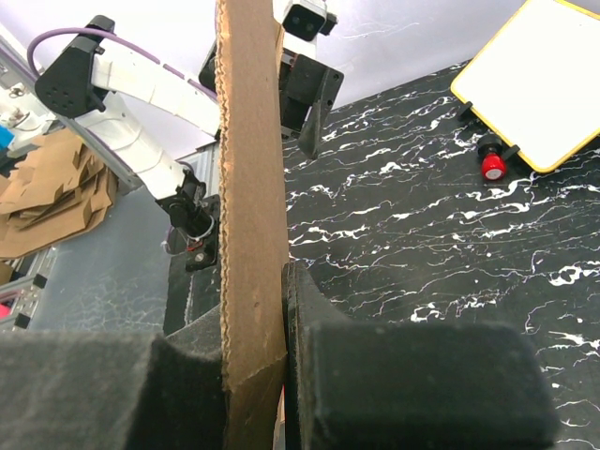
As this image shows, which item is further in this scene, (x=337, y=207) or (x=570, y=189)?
(x=337, y=207)

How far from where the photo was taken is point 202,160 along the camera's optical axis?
3.209 ft

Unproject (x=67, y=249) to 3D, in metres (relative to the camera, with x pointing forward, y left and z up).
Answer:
(0.959, 0.613, -0.056)

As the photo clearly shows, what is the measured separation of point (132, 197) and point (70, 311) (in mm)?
331

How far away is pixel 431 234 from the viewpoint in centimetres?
60.0

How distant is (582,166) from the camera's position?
1.894 ft

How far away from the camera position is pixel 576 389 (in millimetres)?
415

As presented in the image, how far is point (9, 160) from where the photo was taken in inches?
52.33

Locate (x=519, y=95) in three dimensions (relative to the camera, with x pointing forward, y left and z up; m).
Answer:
(0.629, -0.378, 0.230)

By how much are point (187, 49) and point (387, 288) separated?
66.1 cm

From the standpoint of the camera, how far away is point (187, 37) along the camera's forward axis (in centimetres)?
78.6

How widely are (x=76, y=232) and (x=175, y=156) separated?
1.075 feet

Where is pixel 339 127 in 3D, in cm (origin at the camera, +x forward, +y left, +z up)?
(85.2, -9.1, 23.2)

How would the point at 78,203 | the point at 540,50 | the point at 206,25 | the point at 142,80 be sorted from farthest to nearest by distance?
the point at 78,203, the point at 206,25, the point at 540,50, the point at 142,80

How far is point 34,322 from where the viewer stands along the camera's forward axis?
0.83 meters

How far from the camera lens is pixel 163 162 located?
0.64m

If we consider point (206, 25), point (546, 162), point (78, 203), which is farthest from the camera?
point (78, 203)

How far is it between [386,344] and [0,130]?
67.86 inches

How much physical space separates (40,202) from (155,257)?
0.46 metres

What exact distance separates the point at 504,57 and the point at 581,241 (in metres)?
0.37

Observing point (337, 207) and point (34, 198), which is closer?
point (337, 207)

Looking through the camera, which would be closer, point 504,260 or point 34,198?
point 504,260

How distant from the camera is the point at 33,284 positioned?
895mm
